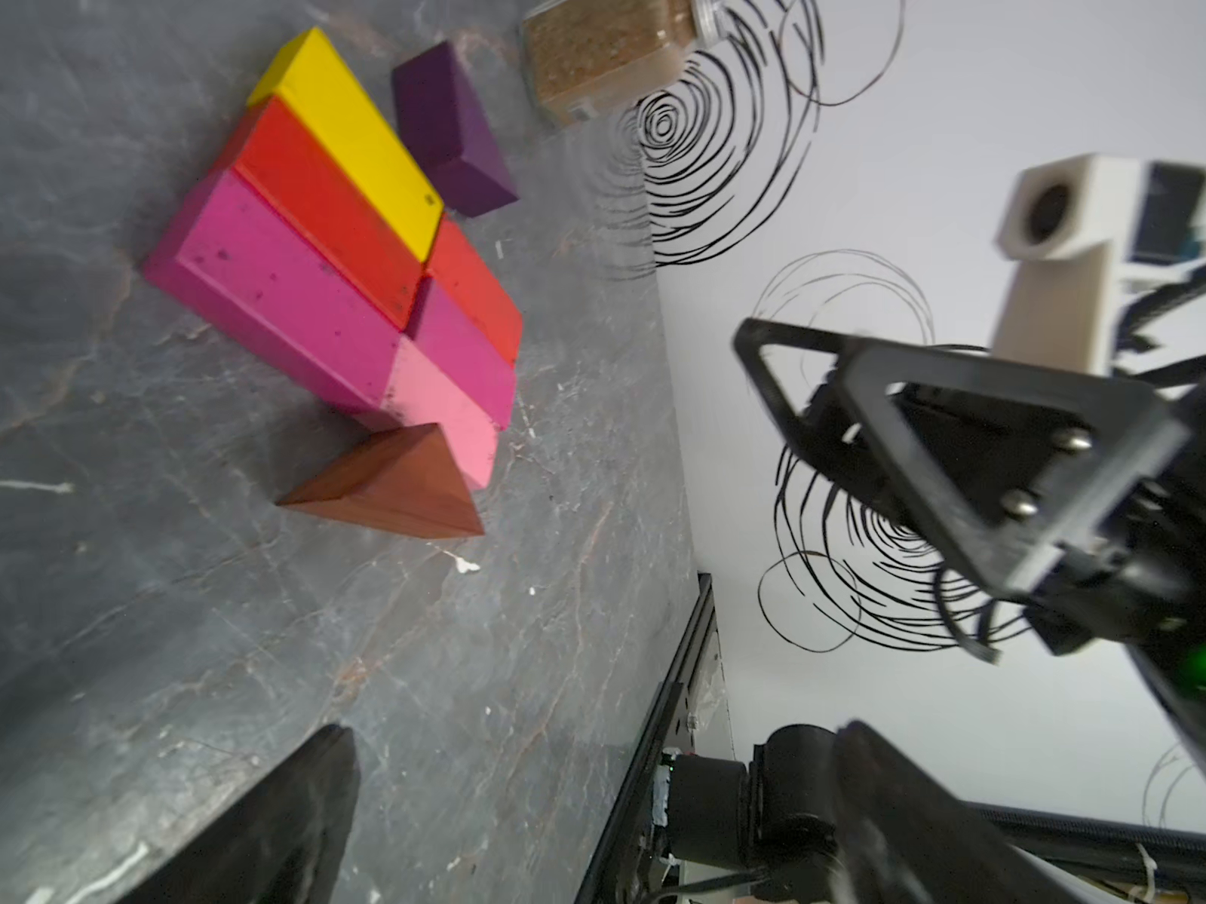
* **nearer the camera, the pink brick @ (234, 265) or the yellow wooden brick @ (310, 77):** the pink brick
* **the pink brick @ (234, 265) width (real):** 3.0 centimetres
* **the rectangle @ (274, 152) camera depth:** 13.3 centimetres
